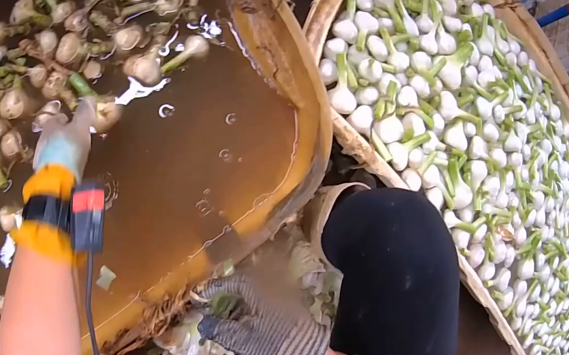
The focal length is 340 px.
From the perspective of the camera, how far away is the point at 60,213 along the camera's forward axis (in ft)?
0.941

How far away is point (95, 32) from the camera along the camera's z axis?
0.452 metres

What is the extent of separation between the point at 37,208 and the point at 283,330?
26.4 cm

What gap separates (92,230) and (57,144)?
0.124 metres

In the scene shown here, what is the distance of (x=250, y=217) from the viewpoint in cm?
48.7

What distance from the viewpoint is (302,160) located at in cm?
50.3

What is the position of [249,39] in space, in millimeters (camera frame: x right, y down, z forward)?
(-44, -204, 476)

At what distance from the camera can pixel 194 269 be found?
0.455 m

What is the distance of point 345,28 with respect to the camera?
562mm

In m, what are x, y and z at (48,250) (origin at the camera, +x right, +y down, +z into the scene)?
(-0.218, 0.068, 0.261)

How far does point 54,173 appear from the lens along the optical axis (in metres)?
0.302

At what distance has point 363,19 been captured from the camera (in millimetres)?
566

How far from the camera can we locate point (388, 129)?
574 mm

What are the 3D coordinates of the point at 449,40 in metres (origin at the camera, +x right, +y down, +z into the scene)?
(0.349, -0.272, 0.601)
